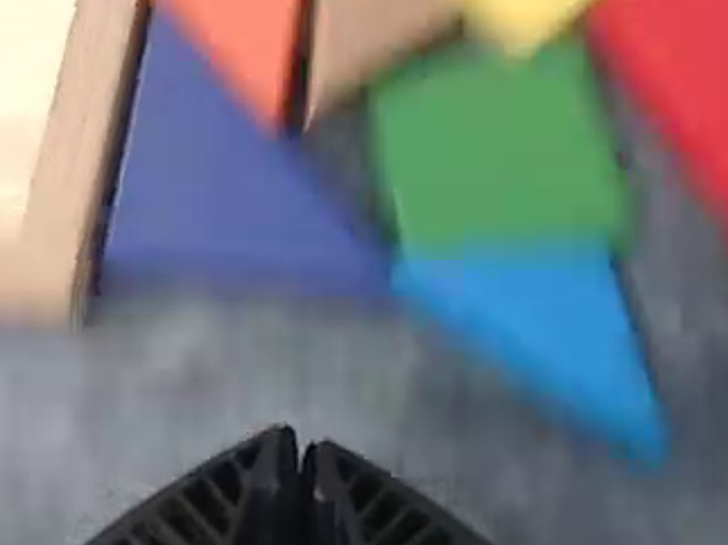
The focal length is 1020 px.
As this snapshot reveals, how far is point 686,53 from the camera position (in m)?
0.155

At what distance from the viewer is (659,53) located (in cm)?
15.6

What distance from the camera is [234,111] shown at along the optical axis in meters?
0.160

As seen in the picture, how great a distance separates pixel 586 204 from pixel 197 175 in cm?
6.0

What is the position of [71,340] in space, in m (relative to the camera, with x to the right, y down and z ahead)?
(-0.047, 0.011, 0.164)

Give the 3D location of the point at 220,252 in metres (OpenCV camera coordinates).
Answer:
(-0.022, -0.003, 0.156)

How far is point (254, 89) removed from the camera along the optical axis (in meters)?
0.160

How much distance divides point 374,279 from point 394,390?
0.059 ft

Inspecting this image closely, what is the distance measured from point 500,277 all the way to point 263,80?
48 millimetres

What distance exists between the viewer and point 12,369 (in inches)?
6.48

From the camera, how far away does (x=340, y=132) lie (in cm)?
16.4

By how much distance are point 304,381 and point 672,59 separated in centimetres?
7.5

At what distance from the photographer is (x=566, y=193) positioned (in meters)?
0.152

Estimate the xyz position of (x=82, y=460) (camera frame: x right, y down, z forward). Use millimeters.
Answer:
(-44, 30, 161)

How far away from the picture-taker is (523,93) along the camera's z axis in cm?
15.5

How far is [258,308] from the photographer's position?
0.531 ft

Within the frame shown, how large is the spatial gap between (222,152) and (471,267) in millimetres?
43

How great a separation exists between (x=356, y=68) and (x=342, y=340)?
0.138ft
